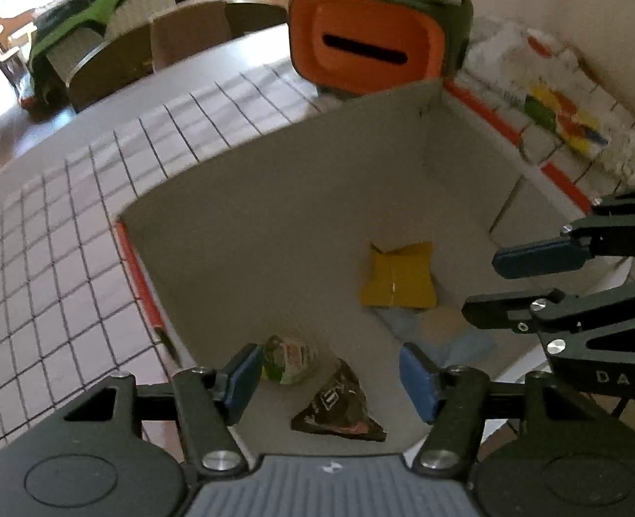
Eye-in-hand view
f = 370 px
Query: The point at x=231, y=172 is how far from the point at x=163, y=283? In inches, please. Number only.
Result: 4
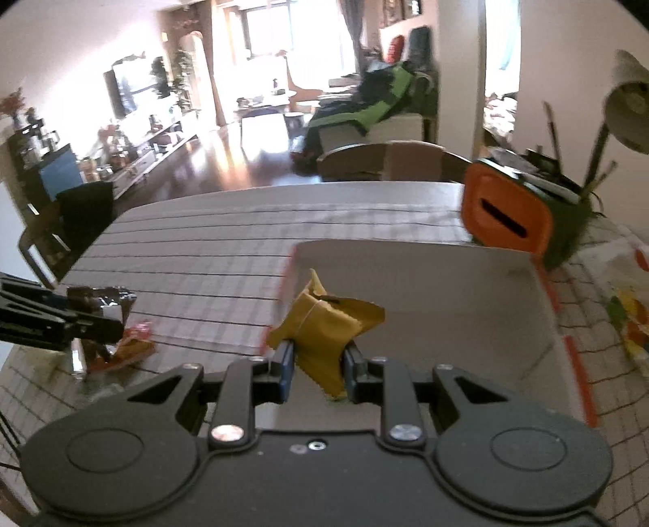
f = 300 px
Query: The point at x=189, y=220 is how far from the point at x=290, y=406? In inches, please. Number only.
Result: 19
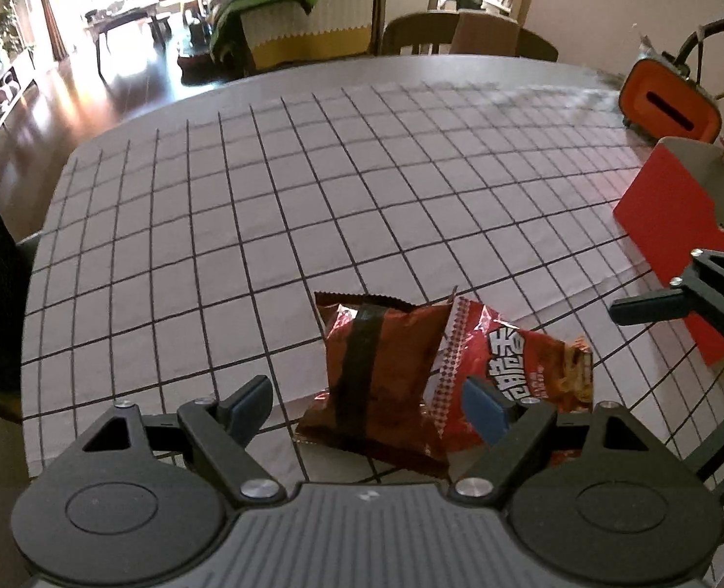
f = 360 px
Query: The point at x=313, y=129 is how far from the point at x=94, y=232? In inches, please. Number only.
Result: 10
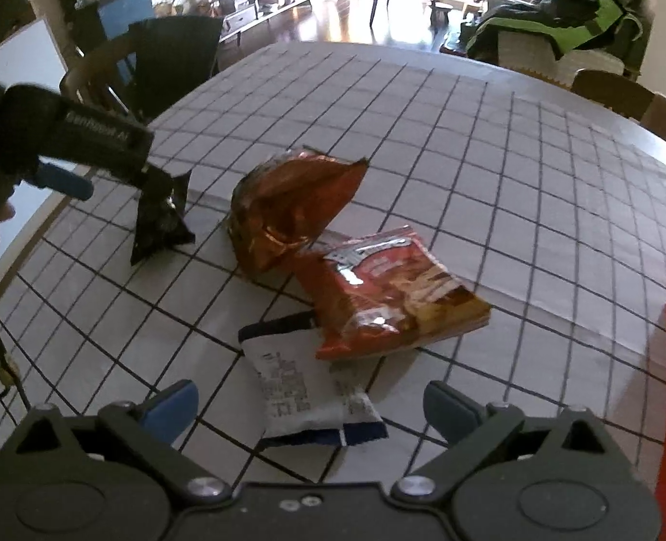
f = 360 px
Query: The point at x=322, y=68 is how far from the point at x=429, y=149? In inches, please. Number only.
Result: 9
